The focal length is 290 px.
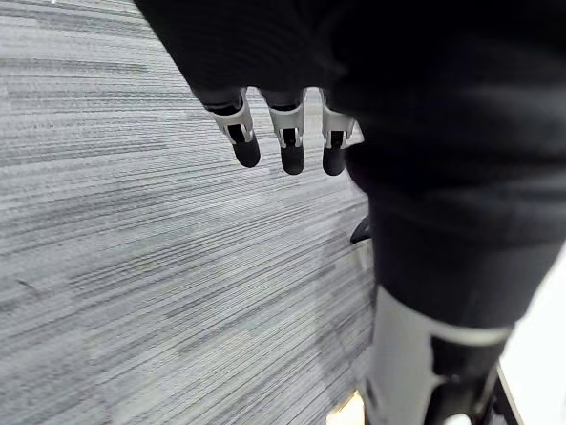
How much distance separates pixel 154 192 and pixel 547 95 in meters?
0.530

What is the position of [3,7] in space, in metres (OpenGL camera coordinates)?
(-0.468, 0.344, -0.501)

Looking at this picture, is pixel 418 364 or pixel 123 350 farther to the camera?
pixel 123 350

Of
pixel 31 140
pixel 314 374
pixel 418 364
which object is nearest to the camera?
pixel 418 364

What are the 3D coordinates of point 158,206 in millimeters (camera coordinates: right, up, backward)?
(-208, 10, -502)

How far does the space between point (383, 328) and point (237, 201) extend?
51.7 cm

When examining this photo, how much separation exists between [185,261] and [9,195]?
0.249m

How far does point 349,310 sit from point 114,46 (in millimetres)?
715

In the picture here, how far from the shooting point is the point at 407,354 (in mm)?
72

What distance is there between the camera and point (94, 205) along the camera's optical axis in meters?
0.459

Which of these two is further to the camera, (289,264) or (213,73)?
(289,264)

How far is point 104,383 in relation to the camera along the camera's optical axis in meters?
0.398

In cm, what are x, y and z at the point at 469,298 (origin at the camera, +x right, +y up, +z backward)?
(4.0, -1.8, -5.9)

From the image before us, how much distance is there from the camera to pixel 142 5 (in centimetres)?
6.8

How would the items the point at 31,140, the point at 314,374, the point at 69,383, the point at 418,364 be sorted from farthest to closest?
the point at 314,374 > the point at 31,140 > the point at 69,383 > the point at 418,364

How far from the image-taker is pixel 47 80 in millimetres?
495

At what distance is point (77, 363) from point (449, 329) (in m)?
0.477

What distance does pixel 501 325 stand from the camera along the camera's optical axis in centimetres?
6.0

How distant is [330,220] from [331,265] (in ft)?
0.358

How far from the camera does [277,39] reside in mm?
67

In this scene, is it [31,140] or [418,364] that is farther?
[31,140]

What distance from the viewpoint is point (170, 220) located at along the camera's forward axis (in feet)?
1.650

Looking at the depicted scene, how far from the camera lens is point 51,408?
36.5 cm
